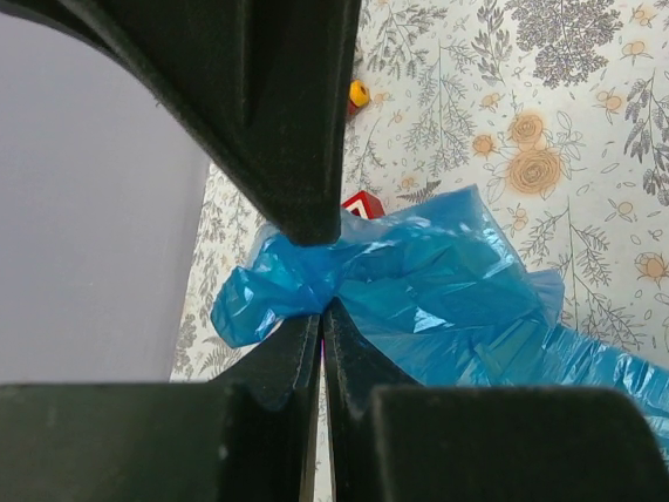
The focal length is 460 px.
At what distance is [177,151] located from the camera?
0.68 meters

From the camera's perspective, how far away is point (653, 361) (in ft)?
1.03

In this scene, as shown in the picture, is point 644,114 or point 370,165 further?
point 370,165

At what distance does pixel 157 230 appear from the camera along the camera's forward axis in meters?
0.65

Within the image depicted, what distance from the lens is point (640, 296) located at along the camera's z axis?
0.33 m

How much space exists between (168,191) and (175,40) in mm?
613

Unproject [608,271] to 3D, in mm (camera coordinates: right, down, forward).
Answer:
(204, 15, 342)

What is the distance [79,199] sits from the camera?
1.870 ft

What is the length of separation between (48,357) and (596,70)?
637mm

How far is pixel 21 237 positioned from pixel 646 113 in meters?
0.63

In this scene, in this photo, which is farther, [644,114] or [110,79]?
[110,79]

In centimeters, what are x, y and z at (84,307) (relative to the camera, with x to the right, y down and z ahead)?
(-31.2, 7.1, 56.6)

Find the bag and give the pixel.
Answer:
[454,291]

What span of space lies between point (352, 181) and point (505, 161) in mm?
169

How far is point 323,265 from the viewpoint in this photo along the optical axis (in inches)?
5.42

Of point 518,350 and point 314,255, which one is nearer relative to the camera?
point 314,255

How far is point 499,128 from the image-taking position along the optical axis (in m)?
0.42

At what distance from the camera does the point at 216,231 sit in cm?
64.5
